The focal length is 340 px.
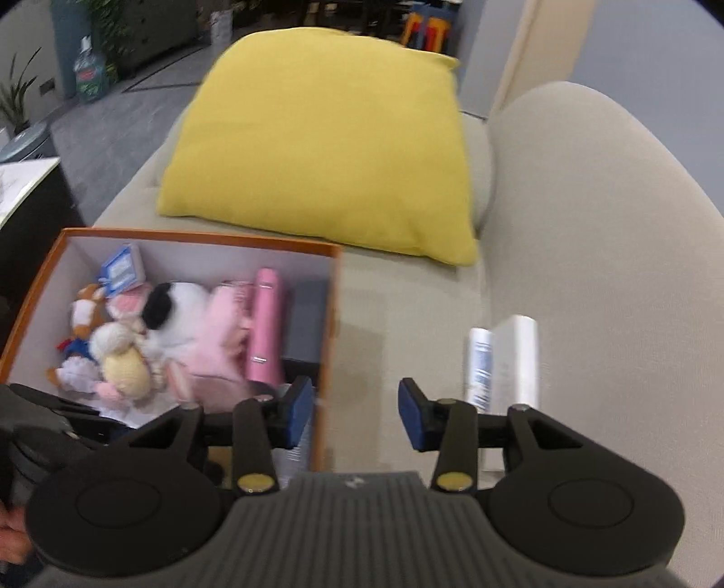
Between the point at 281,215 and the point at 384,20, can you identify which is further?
the point at 384,20

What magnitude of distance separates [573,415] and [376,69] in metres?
0.51

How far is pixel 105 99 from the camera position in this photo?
1.72 meters

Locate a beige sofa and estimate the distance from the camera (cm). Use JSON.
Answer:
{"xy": [407, 326], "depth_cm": 38.4}

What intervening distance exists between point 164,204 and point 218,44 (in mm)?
3775

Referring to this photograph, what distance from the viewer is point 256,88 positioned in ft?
1.30

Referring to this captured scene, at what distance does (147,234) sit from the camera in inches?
9.95

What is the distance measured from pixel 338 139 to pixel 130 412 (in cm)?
39.0

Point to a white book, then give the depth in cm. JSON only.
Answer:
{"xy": [516, 362], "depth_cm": 30.8}

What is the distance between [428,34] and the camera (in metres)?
1.75

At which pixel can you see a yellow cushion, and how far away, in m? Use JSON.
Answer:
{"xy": [326, 135], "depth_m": 0.387}

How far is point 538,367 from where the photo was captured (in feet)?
1.01

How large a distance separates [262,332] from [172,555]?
0.23 m

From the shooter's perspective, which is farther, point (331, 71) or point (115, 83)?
point (115, 83)

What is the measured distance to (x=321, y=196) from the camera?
39.6 cm

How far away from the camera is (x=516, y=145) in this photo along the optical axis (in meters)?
0.47

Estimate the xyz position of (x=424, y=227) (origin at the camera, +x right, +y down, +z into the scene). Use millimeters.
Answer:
(78, -96, 404)

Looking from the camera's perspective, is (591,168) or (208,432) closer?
(208,432)

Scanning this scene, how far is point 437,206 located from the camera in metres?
0.40

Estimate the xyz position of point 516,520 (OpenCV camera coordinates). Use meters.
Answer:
(0.027, 0.037, 0.045)
